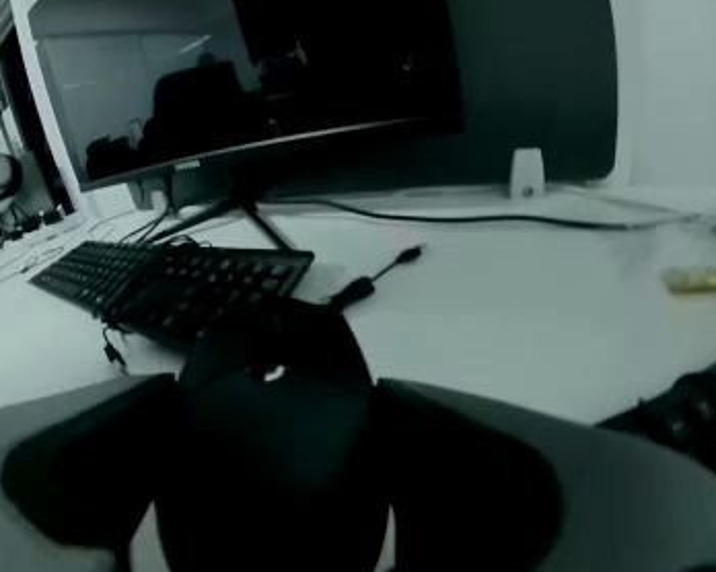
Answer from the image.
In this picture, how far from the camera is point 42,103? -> Roughly 19.8 in.
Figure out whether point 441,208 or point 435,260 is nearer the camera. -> Closer: point 435,260
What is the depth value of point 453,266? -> About 10.8 in from the camera.
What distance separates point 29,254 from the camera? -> Estimated at 18.3 in.
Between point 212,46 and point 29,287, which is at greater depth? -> Point 29,287 is more distant.
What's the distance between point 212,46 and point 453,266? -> Roughly 12.6 in.
